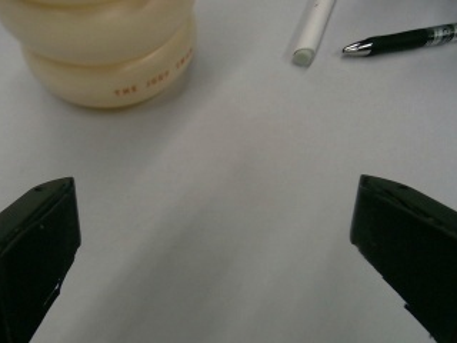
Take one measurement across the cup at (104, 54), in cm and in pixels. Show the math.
True size ≈ 8.7 cm
Edge pixels: (24, 54), (192, 54)
Size in the image = 192 - 24 = 168 px
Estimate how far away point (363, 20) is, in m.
0.22
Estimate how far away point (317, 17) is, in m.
0.20
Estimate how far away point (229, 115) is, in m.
0.18
